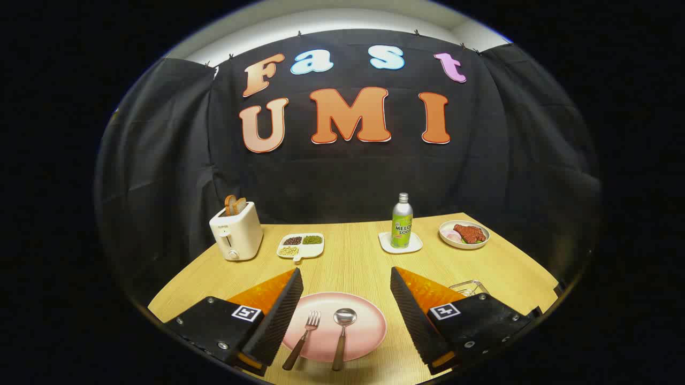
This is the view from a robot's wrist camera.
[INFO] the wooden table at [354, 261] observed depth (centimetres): 46.7
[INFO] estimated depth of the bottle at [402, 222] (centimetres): 47.5
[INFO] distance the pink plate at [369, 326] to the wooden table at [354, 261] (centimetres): 24.2
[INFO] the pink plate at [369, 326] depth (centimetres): 23.6
